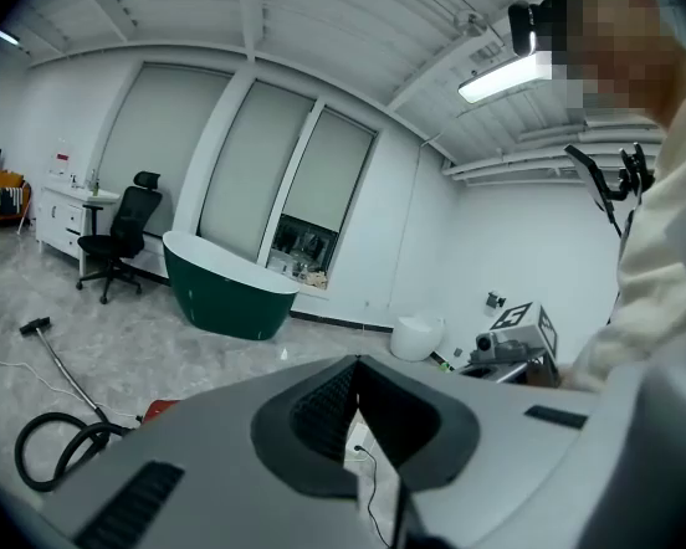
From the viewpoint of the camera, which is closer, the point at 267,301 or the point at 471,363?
the point at 471,363

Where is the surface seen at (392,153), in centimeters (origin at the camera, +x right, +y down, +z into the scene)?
(60.4, -152.1, 204.9)

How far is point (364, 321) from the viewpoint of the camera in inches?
100.99

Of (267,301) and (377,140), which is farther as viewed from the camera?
(377,140)

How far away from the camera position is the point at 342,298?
7.825 ft

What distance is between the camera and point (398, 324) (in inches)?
83.16

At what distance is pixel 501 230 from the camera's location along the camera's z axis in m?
1.783

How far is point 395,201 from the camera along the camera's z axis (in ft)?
7.317

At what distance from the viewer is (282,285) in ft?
6.209

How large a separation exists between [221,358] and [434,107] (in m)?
3.162

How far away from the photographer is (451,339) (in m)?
2.080

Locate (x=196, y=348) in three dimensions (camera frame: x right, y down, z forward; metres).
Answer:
(-1.091, 0.559, 1.175)

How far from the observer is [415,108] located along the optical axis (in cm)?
166.4

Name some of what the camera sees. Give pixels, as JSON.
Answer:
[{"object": "hose", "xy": [52, 441]}]

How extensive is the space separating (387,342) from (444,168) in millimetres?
2591

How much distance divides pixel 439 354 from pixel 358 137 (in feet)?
9.799

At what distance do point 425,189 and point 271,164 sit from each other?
6.529ft

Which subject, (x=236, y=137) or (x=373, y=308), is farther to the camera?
(x=373, y=308)
